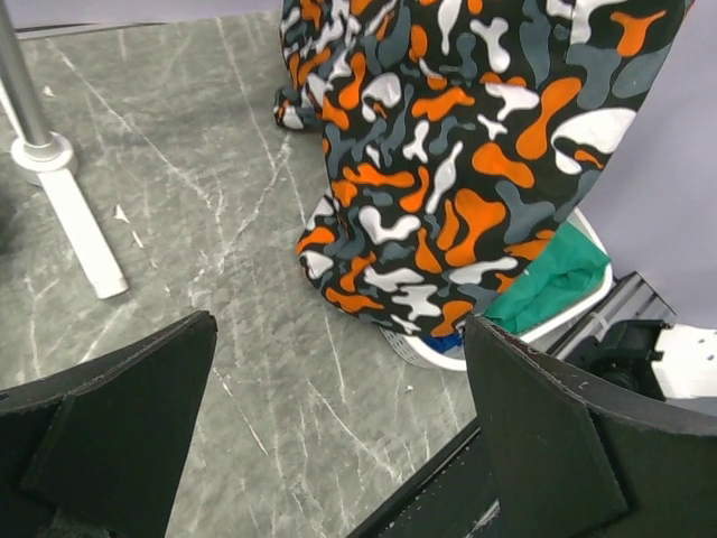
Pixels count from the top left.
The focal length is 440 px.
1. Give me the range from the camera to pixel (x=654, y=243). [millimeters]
698
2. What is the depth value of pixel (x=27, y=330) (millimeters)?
410
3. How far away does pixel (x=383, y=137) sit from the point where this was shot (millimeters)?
402
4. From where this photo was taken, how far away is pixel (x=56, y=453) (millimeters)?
72
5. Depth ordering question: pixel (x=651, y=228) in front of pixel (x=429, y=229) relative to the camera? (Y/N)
N
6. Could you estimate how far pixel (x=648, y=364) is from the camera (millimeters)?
438
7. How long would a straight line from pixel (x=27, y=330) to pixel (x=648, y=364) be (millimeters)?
607
